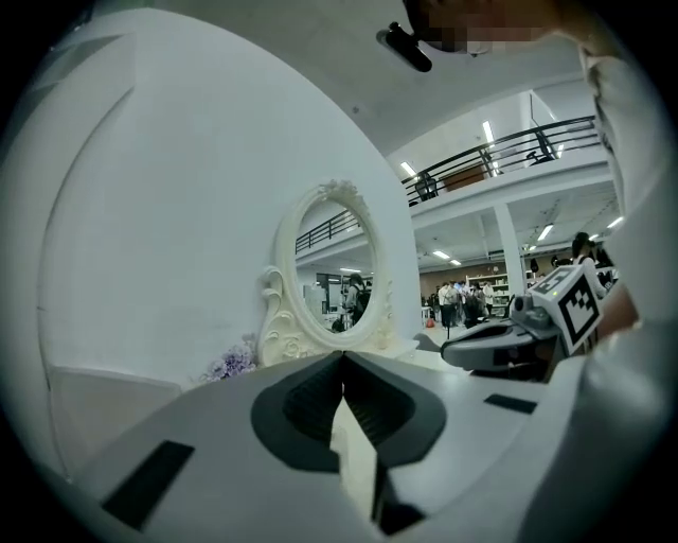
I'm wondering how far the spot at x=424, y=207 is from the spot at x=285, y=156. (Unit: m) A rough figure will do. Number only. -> 3.09
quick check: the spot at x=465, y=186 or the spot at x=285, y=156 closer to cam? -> spot at x=285, y=156
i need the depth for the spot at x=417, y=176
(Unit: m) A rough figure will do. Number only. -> 3.12
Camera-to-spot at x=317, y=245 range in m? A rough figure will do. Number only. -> 0.60
